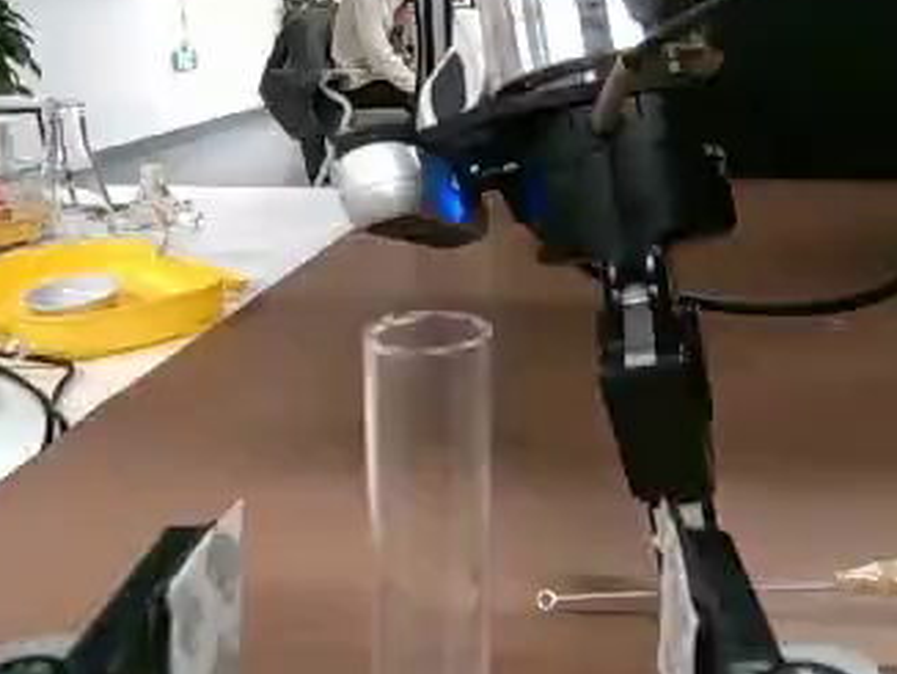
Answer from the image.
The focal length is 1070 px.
On the wrist cam picture, the test tube near (427, 359) is away from where the fingers aim, vertically, by 2.7cm up.
The approach depth from the fingertips to the test tube near (427, 359) is about 1.2cm.
Measured sideways from the fingers, the position of the test tube near (427, 359) is 0.4cm left.
